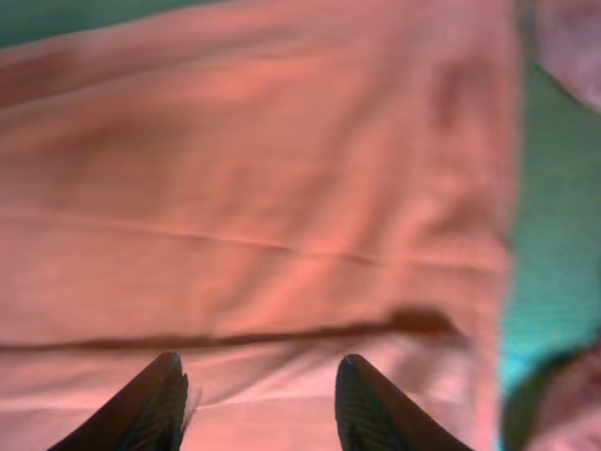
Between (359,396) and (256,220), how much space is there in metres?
0.165

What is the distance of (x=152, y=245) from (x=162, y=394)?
178mm

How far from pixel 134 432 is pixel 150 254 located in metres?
0.192

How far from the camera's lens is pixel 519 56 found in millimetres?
230

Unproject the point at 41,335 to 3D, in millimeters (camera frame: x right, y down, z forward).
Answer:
(-164, 70, 243)

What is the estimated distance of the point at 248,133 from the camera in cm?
23.8

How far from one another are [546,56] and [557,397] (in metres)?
0.176

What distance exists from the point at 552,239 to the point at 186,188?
7.97 inches

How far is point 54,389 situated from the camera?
0.242 meters

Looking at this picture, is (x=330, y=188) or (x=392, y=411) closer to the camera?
(x=392, y=411)

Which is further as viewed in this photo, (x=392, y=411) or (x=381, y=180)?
(x=381, y=180)

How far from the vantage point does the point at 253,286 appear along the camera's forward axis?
0.236m

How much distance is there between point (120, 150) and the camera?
0.242 meters

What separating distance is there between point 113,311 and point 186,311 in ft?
0.154

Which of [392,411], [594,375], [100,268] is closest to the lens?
[392,411]

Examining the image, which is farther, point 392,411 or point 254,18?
point 254,18

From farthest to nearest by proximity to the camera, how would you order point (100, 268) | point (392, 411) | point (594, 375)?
1. point (100, 268)
2. point (594, 375)
3. point (392, 411)

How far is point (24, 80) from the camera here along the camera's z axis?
246 mm

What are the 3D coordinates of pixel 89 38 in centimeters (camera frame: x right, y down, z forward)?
(-13.3, -11.8, 24.4)

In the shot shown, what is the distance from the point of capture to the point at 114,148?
0.242 m

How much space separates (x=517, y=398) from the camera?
8.99 inches

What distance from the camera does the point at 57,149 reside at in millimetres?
244

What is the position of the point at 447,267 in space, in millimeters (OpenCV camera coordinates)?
(79, 23, 230)
